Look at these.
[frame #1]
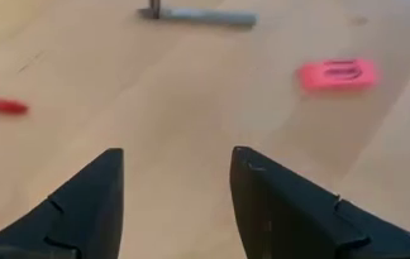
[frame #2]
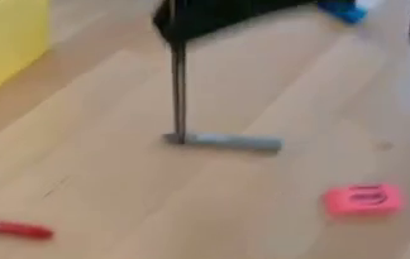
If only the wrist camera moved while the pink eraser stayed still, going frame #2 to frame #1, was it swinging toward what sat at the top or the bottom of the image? The bottom
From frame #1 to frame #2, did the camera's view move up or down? Up
